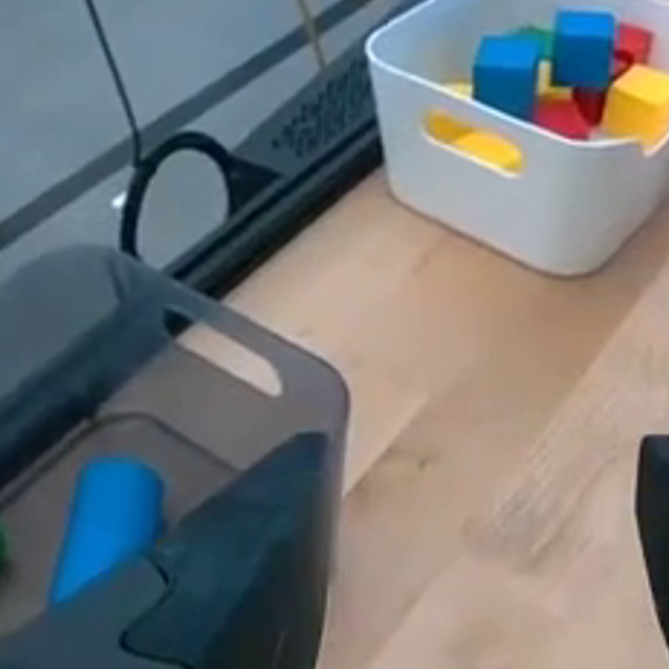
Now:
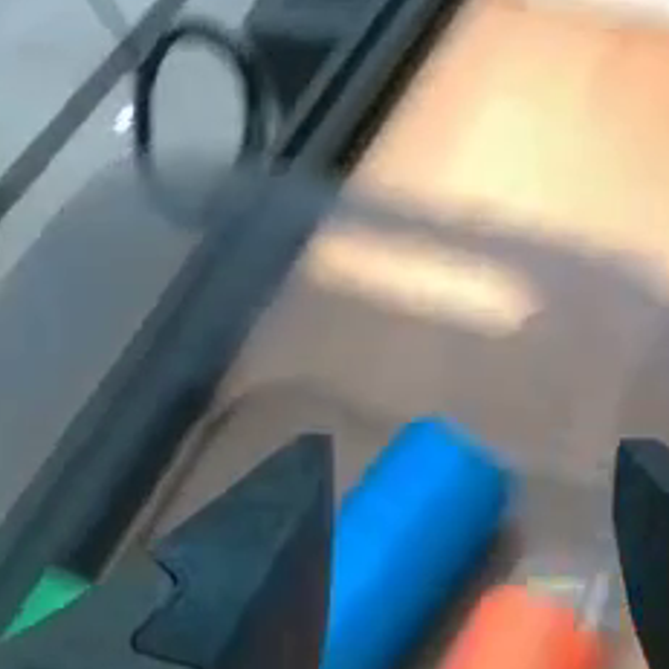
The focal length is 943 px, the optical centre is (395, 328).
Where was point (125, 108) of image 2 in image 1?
[122, 191]
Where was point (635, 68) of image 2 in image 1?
[443, 264]
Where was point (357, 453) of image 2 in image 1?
[174, 467]
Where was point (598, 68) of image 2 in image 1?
[419, 258]
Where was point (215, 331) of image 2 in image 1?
[106, 368]
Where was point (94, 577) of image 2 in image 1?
out of view
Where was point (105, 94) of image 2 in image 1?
[110, 175]
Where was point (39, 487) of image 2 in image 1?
out of view
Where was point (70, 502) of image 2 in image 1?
out of view
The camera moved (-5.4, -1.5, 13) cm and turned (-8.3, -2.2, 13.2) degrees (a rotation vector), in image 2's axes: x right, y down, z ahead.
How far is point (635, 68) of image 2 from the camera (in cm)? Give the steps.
Same point in image 1: (443, 264)
Lens distortion: small
Without the rotation = (443, 264) rotated by (8.3, 2.2, -13.2) degrees = (448, 111)
Parallax in x = 448 - 635 = -187 px
Pixels from centre = 448 - 395 = 53 px
Depth = (focal length × move right - pixels from centre × move ahead) / parallax = (943 × (-5.4) - 53 × 13) / (-187) = (-5092.2 - 689) / (-187) = -5781.2 / (-187) = 30.9 cm
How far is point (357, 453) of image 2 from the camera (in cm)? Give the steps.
Same point in image 1: (174, 467)
Lens distortion: small
Without the rotation = (174, 467) rotated by (8.3, 2.2, -13.2) degrees = (236, 372)
Parallax in x = 236 - 357 = -121 px
Pixels from centre = 236 - 395 = -159 px
Depth = (focal length × move right - pixels from centre × move ahead) / parallax = (943 × (-5.4) - (-159) × 13) / (-121) = (-5092.2 - (-2067)) / (-121) = -3025.2 / (-121) = 25.0 cm
